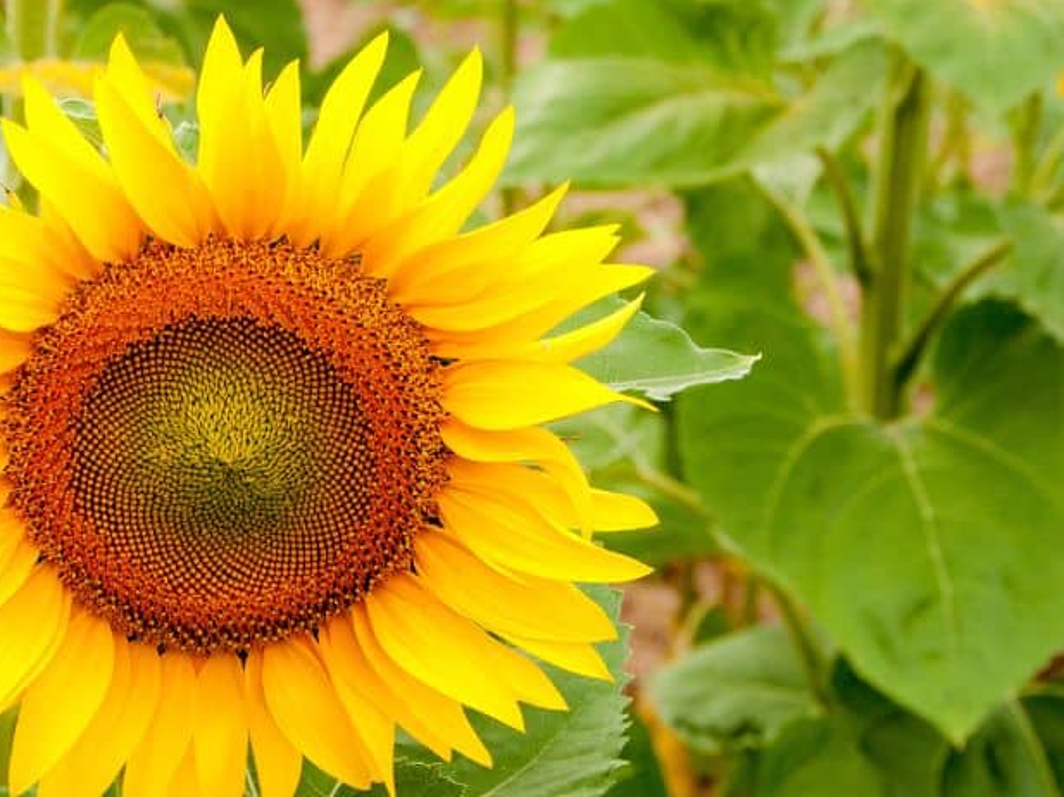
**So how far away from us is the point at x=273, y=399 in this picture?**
75.4 cm.

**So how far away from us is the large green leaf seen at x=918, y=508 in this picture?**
121.1 cm.

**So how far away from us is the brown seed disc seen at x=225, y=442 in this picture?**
75.3 cm.

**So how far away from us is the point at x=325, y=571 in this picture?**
75.4 cm.

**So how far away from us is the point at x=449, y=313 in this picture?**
75.2 cm.

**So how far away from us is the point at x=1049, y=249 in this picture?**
126.6 cm.

